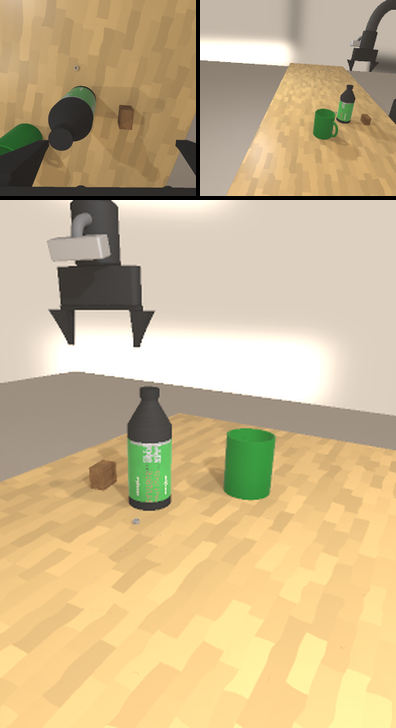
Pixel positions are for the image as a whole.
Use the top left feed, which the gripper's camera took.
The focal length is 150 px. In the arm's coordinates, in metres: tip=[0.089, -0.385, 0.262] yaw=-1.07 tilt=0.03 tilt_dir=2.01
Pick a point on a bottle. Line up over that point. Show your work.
Bottle: at (71, 117)
Going straight down, the gripper lands at: (105, 87)
Offset right in the image ≈ -0.048 m
Offset up in the image ≈ -0.015 m
Image right, in the arm's axes = (cos(yaw), sin(yaw)) = (cos(-1.07), sin(-1.07)) = (0.480, -0.877)
Image up, in the arm's axes = (-sin(yaw), cos(yaw)) = (0.877, 0.480)
Move = offset right * image right + offset up * image up = -0.048 * (0.480, -0.877) + (-0.015) * (0.877, 0.480) = (-0.036, 0.035) m
New position = tip + move = (0.089, -0.385) + (-0.036, 0.035) = (0.053, -0.350) m
Length of the move = sqrt((-0.036)^2 + 0.035^2) = 0.050 m
Lined up before the move (within 0.02 m)? 0.050 >= 0.02, so no
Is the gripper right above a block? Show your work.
Block: at (125, 117)
Going straight down, the gripper lands at: (105, 87)
Offset right in the image ≈ 0.042 m
Offset up in the image ≈ -0.059 m
Image right, in the arm's axes = (cos(yaw), sin(yaw)) = (cos(-1.07), sin(-1.07)) = (0.480, -0.877)
Image up, in the arm's axes = (-sin(yaw), cos(yaw)) = (0.877, 0.480)
Move = offset right * image right + offset up * image up = 0.042 * (0.480, -0.877) + (-0.059) * (0.877, 0.480) = (-0.032, -0.065) m
New position = tip + move = (0.089, -0.385) + (-0.032, -0.065) = (0.057, -0.450) m
Length of the move = sqrt((-0.032)^2 + (-0.065)^2) = 0.072 m
Lined up (within 0.02 m)? 0.072 >= 0.02, so no
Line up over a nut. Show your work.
Nut: at (75, 68)
Going straight down, the gripper lands at: (105, 87)
Offset right in the image ≈ -0.069 m
Offset up in the image ≈ 0.043 m
Image right, in the arm's axes = (cos(yaw), sin(yaw)) = (cos(-1.07), sin(-1.07)) = (0.480, -0.877)
Image up, in the arm's axes = (-sin(yaw), cos(yaw)) = (0.877, 0.480)
Move = offset right * image right + offset up * image up = -0.069 * (0.480, -0.877) + 0.043 * (0.877, 0.480) = (0.005, 0.081) m
New position = tip + move = (0.089, -0.385) + (0.005, 0.081) = (0.094, -0.304) m
Length of the move = sqrt(0.005^2 + 0.081^2) = 0.081 m
Lined up before the move (within 0.02 m)? 0.081 >= 0.02, so no
